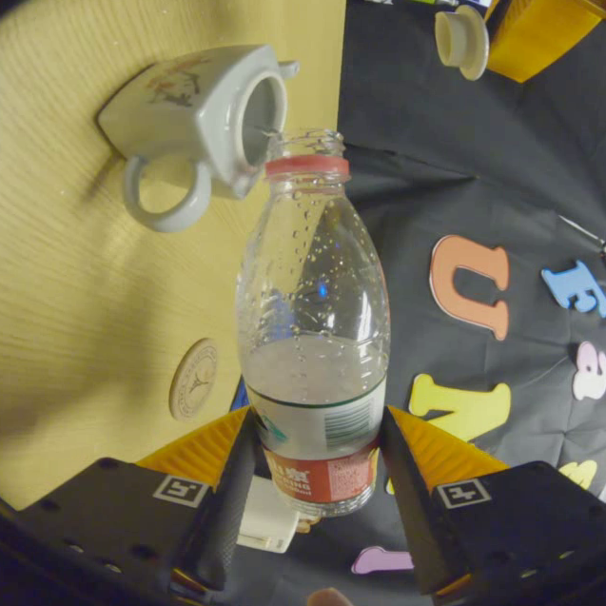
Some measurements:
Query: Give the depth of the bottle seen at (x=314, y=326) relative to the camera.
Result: around 105 millimetres
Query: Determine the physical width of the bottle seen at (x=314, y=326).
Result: around 56 millimetres
